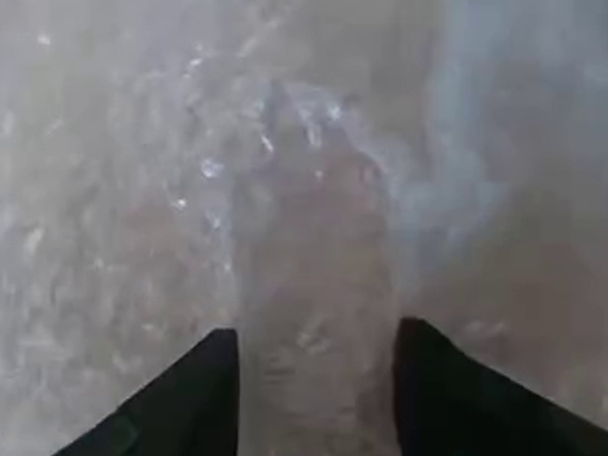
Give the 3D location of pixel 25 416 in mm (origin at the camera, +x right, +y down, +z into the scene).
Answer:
(-50, 34, 107)

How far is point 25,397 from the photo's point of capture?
4.27 inches

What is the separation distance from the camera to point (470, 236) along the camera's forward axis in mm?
110

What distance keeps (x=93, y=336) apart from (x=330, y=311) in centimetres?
4.3

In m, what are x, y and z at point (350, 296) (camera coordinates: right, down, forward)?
(0.008, 0.012, 0.108)

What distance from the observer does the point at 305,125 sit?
120 millimetres

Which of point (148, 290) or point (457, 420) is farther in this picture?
point (148, 290)

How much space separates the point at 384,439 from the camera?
0.10 metres

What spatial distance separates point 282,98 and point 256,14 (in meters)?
0.02

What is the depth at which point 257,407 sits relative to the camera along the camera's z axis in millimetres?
104

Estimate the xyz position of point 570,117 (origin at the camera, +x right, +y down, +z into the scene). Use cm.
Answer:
(4.8, -2.0, 11.6)

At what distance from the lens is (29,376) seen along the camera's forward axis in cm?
11.0

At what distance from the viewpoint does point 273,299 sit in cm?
10.9

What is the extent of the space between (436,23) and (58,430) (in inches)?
4.12

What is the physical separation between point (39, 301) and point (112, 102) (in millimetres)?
43

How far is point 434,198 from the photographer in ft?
0.37

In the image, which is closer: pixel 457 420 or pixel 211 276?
pixel 457 420

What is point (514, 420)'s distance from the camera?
7.2cm

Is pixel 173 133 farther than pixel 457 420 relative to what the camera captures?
Yes

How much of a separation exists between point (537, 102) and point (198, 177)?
0.210 feet

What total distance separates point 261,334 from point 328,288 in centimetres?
1.4
